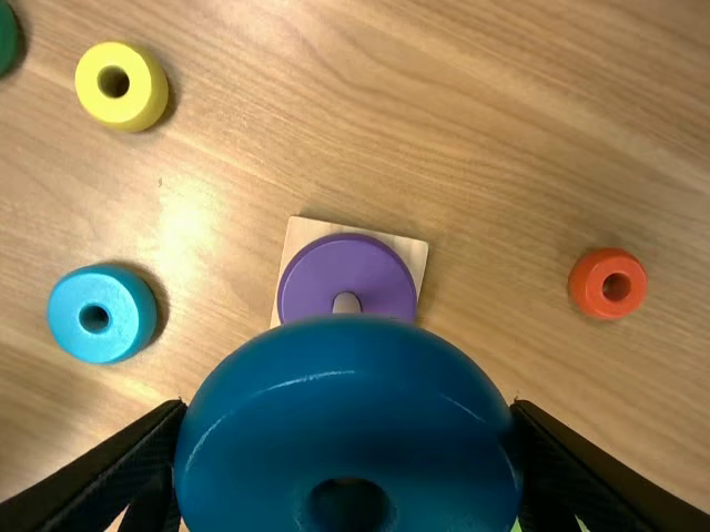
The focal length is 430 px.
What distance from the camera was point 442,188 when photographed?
0.264 meters

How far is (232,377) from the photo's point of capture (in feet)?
0.252

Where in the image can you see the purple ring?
(356, 264)

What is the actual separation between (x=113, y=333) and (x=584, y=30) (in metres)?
0.333

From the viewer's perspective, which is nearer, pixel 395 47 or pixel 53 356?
pixel 395 47

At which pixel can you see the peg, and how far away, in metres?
(346, 302), 0.226 metres

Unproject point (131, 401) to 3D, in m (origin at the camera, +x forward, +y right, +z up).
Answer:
(0.284, -0.144, -0.089)

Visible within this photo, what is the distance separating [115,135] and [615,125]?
30.3 cm

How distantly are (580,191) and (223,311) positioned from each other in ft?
0.776

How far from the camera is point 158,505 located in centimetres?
6.5

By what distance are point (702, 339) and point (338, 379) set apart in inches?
12.45

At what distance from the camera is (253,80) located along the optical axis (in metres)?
0.254

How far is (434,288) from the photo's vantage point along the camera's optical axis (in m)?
0.274

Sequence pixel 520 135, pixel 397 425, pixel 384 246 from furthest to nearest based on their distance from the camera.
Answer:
1. pixel 520 135
2. pixel 384 246
3. pixel 397 425

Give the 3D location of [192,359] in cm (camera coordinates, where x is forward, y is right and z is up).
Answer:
(28.0, -10.1, -6.0)

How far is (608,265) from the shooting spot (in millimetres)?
252

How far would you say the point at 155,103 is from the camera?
242mm

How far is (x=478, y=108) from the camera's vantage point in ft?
0.844

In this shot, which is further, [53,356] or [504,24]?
[53,356]
